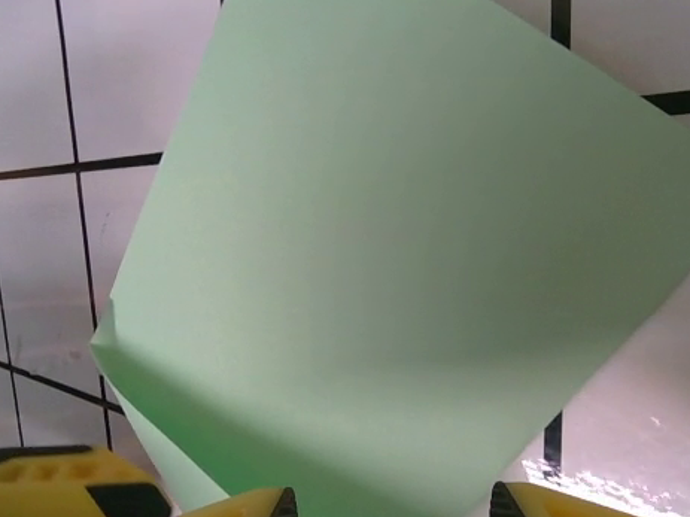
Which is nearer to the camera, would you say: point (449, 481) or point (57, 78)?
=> point (449, 481)
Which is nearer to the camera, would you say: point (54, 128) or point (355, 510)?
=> point (355, 510)
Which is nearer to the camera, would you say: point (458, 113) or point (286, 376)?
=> point (458, 113)
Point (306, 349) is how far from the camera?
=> roughly 15.9cm
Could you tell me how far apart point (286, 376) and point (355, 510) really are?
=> roughly 4.1cm
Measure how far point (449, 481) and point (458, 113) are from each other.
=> roughly 8.7cm
